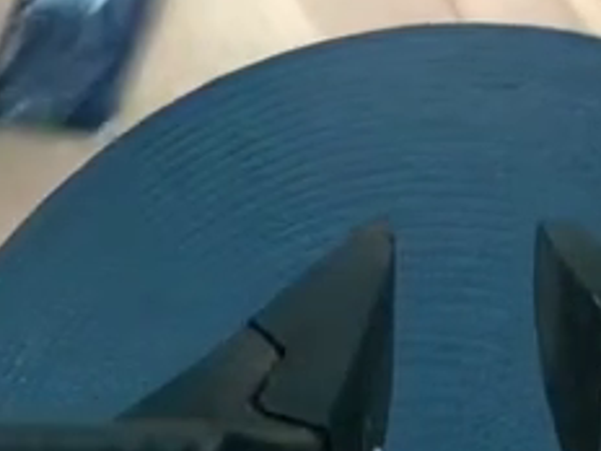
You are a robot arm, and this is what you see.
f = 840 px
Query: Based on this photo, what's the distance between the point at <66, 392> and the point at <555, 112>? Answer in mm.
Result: 186
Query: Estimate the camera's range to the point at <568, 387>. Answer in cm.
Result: 9.1
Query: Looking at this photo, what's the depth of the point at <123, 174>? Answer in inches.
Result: 12.1
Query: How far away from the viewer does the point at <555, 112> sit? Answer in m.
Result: 0.271
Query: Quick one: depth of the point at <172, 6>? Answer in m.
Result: 0.330
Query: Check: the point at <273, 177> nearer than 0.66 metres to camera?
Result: yes
